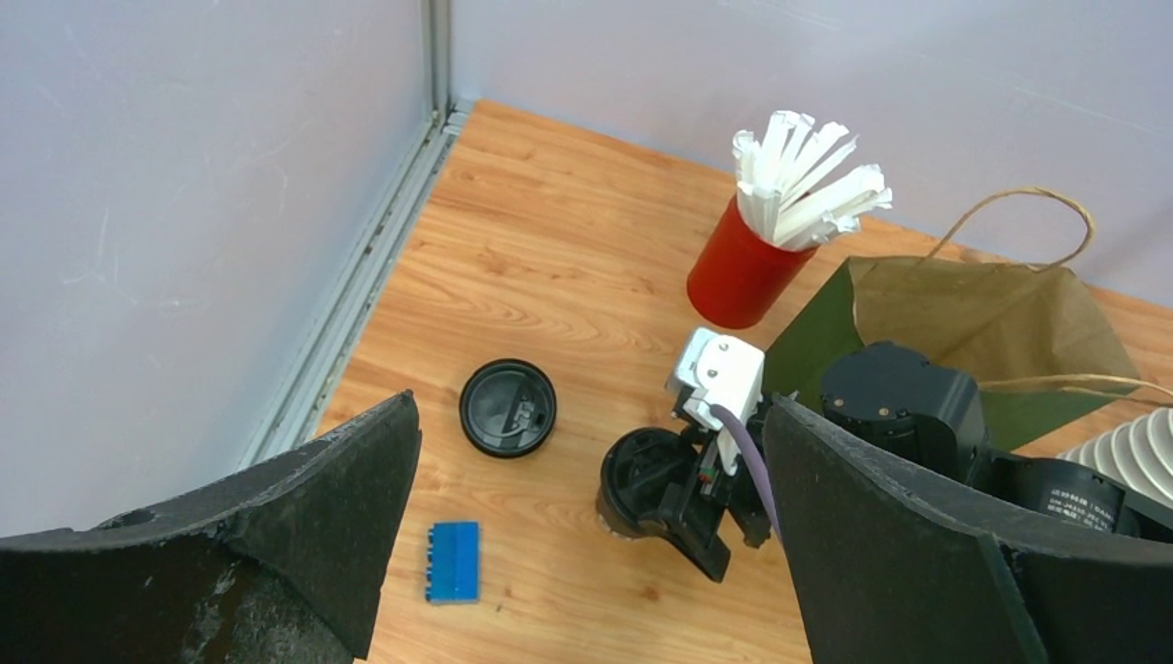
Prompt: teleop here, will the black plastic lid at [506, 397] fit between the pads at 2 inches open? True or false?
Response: False.

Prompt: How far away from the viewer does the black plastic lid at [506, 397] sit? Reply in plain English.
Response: Around 22.9 inches.

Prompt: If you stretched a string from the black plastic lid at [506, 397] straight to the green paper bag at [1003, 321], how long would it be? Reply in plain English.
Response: About 18.4 inches.

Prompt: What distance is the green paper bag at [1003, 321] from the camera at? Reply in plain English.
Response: Somewhere near 21.3 inches.

